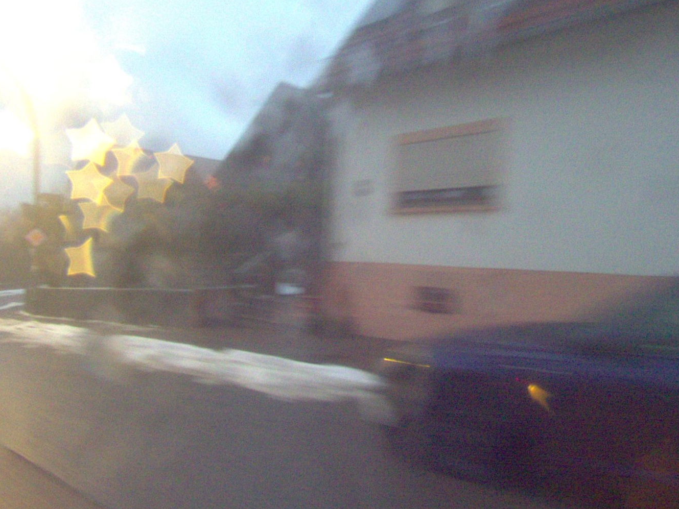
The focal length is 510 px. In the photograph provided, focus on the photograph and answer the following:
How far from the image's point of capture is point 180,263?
13739mm

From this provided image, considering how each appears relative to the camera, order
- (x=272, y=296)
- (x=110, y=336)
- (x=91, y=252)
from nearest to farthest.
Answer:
(x=110, y=336) < (x=272, y=296) < (x=91, y=252)

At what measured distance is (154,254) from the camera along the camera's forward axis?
490 inches

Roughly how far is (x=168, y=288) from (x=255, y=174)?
42.1ft

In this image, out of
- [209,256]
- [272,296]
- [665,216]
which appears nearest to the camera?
[665,216]

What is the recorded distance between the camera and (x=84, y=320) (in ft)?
45.7

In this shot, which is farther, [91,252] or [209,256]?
[91,252]

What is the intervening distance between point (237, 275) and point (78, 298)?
4.72 metres

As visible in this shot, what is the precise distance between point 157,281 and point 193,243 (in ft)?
9.28

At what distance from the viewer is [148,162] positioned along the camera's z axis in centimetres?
4098

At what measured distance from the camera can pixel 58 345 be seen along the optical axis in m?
10.0

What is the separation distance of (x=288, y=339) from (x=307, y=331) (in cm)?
46

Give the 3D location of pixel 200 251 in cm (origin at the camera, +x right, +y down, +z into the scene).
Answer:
(-363, -7, 1321)

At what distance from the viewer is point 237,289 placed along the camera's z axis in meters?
12.0

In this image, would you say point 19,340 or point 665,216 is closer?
point 665,216

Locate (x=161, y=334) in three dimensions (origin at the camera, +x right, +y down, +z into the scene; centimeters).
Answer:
(-385, 168, 1092)

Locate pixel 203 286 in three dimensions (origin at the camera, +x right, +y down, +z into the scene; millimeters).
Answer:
(-3537, 809, 13129)

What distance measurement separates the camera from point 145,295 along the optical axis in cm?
1228

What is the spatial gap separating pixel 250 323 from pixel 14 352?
14.9ft

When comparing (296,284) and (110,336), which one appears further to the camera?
(296,284)

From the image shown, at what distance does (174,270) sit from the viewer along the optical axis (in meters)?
13.8

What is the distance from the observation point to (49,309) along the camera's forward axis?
15.2 meters

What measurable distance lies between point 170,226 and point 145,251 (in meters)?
3.57
